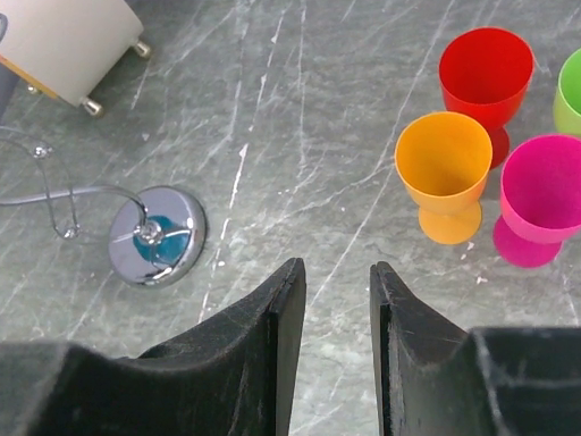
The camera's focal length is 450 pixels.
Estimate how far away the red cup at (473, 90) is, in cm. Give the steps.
Physical size ≈ 7.8 cm
Opposite edges: (440, 81), (520, 105)
Size in the image = sqrt((520 - 440)^2 + (105 - 81)^2) = 84 px
Depth = focal length * physical size / size in the image = 450 * 7.8 / 84 = 41.8 cm
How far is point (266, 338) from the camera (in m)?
0.089
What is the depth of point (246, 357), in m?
0.075
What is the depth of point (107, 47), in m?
0.657
